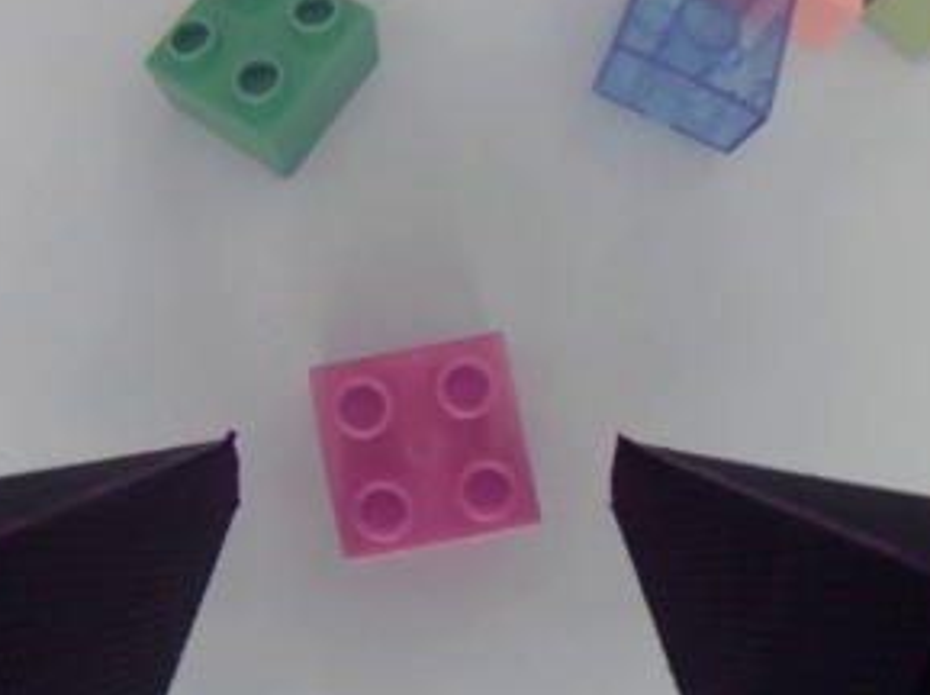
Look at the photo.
The vector from the glossy square pink brick at <416, 413> to the blue brick at <696, 59> has a length of 80 mm.
In this image, the depth of the blue brick at <696, 59> is roughly 123 mm.
The span of the glossy square pink brick at <416, 413> from edge to edge is 31 mm.
